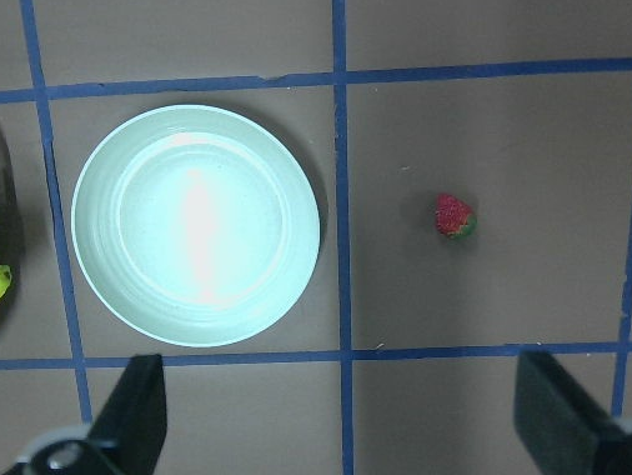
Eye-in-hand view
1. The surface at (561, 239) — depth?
48.8 centimetres.
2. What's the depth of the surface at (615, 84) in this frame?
45.5 centimetres.
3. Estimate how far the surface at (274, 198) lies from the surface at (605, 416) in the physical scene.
37.1 centimetres.
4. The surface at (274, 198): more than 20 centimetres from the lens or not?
Yes.
